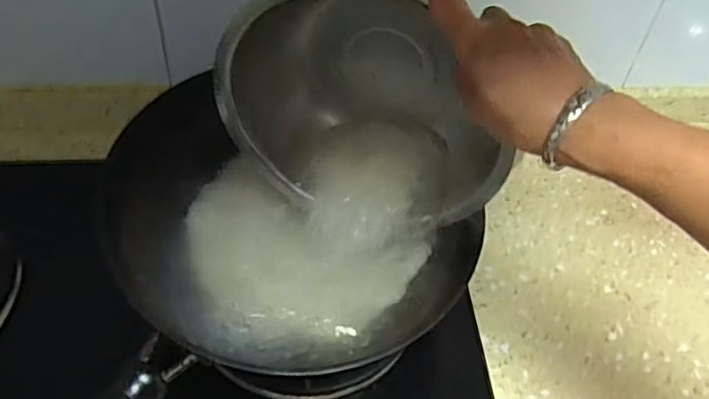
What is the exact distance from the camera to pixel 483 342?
2.126 ft

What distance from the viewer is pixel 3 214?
2.213 ft

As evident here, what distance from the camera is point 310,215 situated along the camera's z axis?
589 millimetres

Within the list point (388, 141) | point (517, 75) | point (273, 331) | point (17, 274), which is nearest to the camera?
point (517, 75)

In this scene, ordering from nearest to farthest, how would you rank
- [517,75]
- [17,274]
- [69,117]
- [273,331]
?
[517,75] < [273,331] < [17,274] < [69,117]

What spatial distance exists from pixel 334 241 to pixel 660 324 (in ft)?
1.234

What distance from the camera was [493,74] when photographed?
1.237ft

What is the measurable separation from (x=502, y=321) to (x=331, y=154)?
25.7cm

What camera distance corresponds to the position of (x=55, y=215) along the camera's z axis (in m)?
0.685

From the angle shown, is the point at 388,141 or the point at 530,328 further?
the point at 530,328

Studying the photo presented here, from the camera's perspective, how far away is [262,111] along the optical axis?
551 millimetres

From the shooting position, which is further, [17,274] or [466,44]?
[17,274]

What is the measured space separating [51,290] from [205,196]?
0.202m

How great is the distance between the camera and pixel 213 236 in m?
0.575

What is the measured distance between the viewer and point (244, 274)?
1.806 feet

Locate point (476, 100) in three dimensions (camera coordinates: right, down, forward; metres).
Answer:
(0.078, -0.064, 0.394)

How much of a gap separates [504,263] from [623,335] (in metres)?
0.142

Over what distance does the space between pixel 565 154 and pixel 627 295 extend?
413mm

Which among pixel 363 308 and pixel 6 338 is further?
pixel 6 338

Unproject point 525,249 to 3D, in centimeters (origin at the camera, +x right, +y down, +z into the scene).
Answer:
(20.0, 5.7, 73.3)

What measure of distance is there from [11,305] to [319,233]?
0.324 m

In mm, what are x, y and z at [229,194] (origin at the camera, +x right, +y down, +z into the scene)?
(-120, -6, 613)

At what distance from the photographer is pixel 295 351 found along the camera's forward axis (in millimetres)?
519
